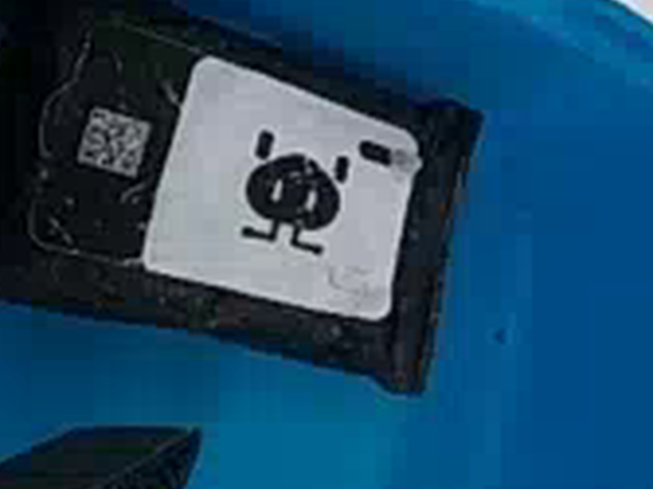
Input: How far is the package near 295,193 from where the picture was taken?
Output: 0.232 m.
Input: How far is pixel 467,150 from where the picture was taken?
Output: 0.257 m.
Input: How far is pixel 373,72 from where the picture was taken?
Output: 0.257 m.
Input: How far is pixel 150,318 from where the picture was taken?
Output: 0.218 m.
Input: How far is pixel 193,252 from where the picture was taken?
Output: 0.221 m.
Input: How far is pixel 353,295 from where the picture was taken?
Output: 0.239 m.
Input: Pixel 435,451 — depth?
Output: 0.274 m.
